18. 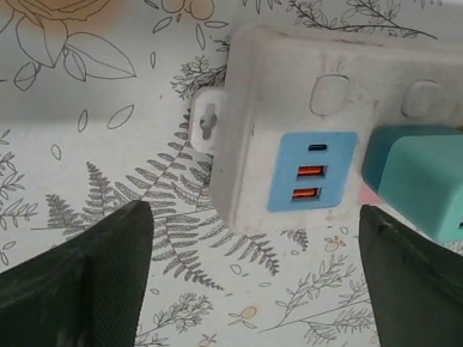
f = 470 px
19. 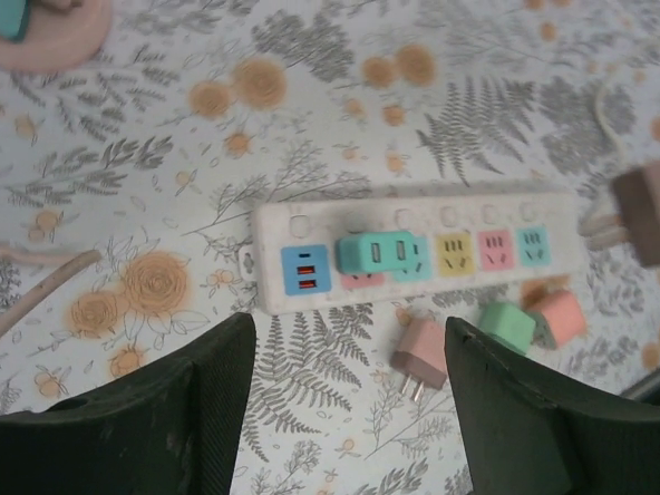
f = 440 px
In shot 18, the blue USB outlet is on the right.
